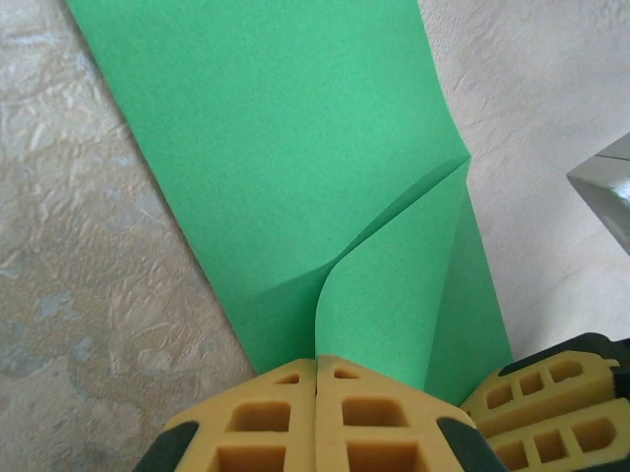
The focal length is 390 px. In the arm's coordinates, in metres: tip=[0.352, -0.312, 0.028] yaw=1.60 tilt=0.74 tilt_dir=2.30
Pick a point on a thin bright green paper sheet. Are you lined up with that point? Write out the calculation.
Thin bright green paper sheet: pixel (300, 143)
Going straight down, the gripper lands at: (296, 363)
Gap right in the image ≈ 0.000 m
Gap up in the image ≈ 0.058 m
Image right, in the arm's axes = (cos(yaw), sin(yaw)) = (cos(1.60), sin(1.60)) = (-0.029, 1.000)
Image up, in the arm's axes = (-sin(yaw), cos(yaw)) = (-1.000, -0.029)
Move = gap right × image right + gap up × image up = 0.000 × (-0.029, 1.000) + 0.058 × (-1.000, -0.029) = (-0.058, -0.002) m
New position = tip + move = (0.352, -0.312) + (-0.058, -0.002) = (0.294, -0.314) m
Length of the move = √((-0.058)² + (-0.002)²) = 0.058 m
Lined up (within 0.02 m)? 0.058 ≥ 0.02, so no
